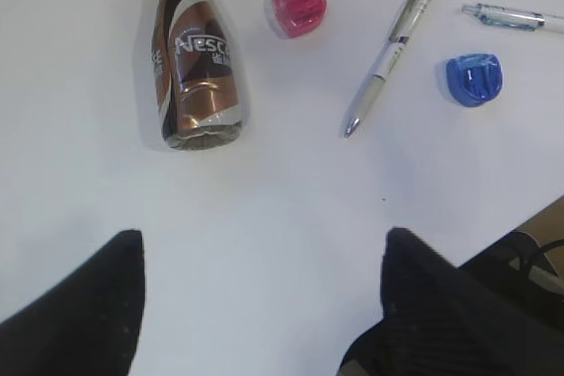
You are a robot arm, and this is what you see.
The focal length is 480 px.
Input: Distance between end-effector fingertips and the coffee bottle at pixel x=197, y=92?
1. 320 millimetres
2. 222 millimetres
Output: 2
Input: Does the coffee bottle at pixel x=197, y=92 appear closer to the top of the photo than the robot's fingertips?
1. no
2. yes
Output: 2
